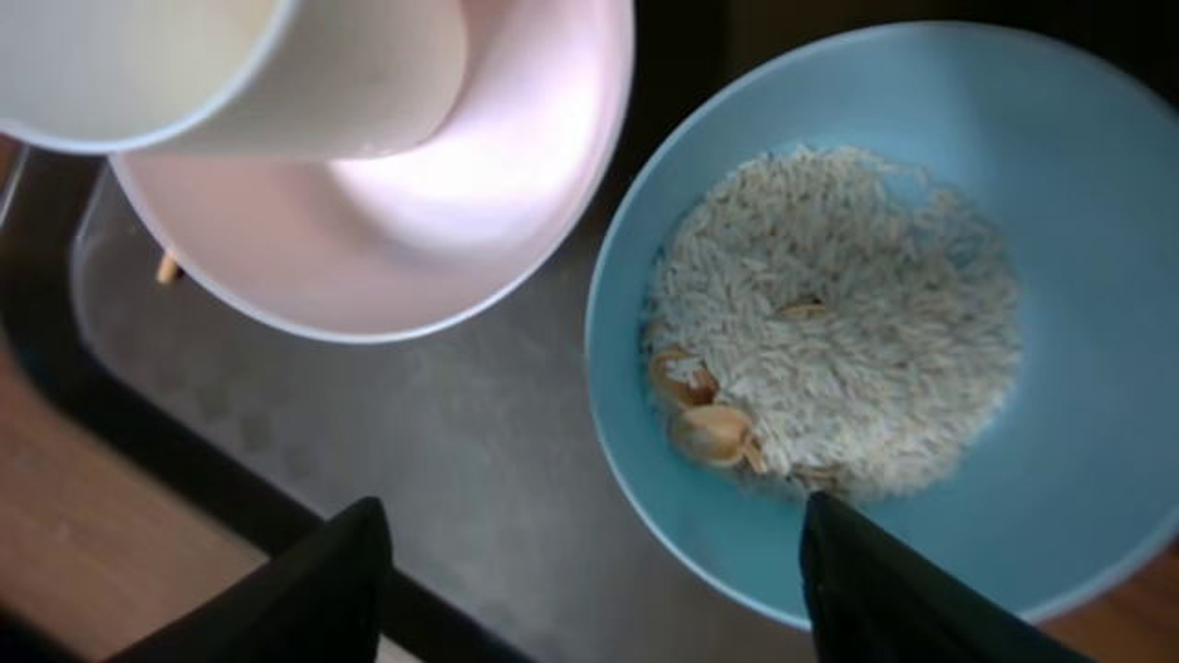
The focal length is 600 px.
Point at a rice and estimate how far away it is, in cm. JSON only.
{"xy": [833, 291], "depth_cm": 16.0}
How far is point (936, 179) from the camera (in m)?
0.151
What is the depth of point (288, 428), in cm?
19.0
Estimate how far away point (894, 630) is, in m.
0.067
